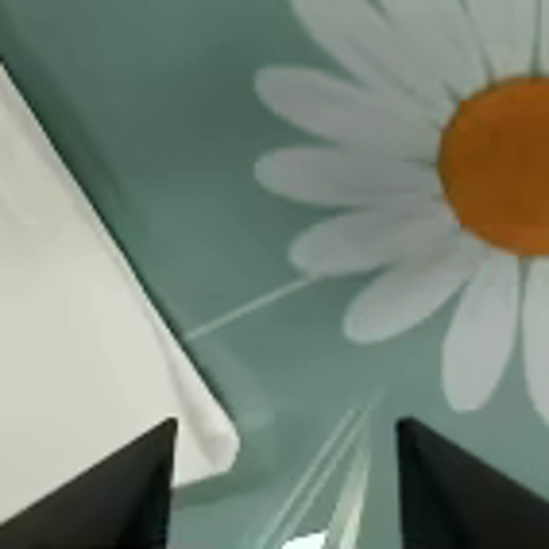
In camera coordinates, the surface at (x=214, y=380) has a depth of 24.5 cm.
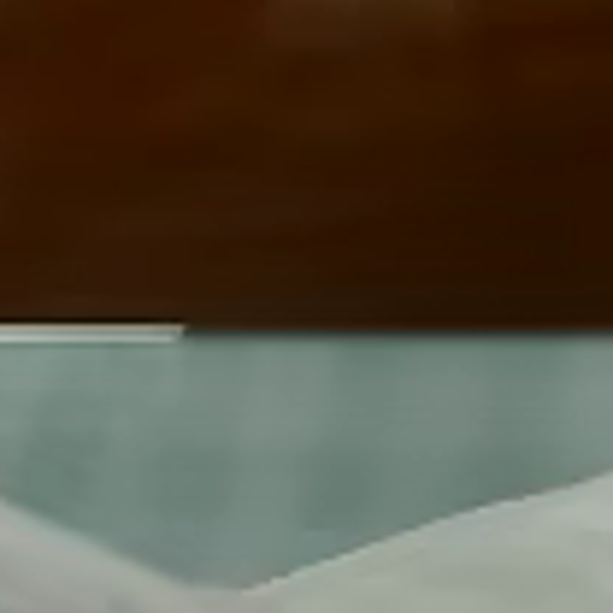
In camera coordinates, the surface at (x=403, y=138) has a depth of 72.7 cm.
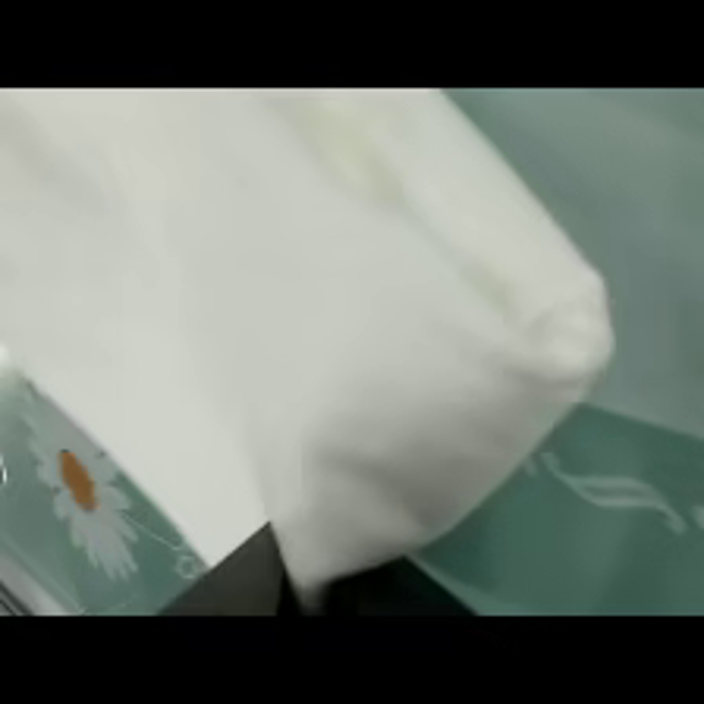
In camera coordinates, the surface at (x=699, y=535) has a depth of 14.6 cm.
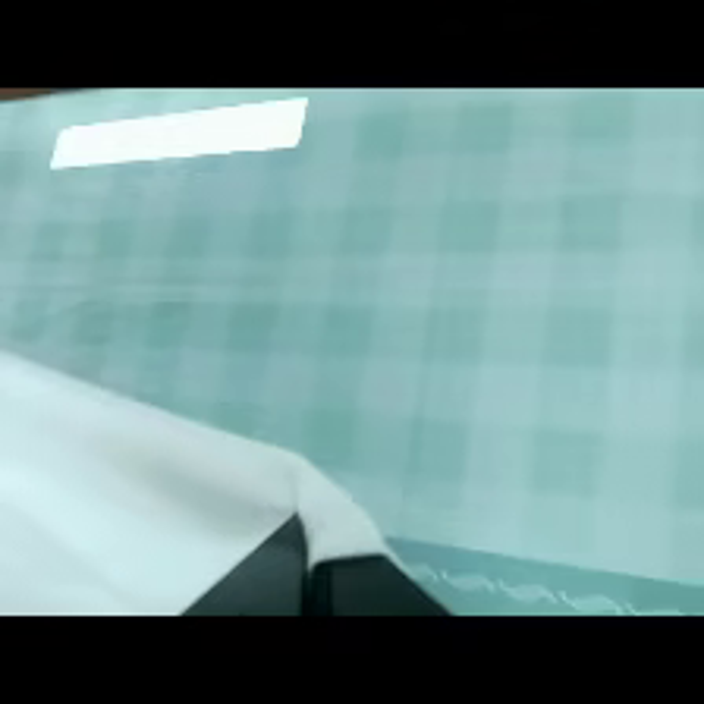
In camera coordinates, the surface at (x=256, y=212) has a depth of 56.1 cm.
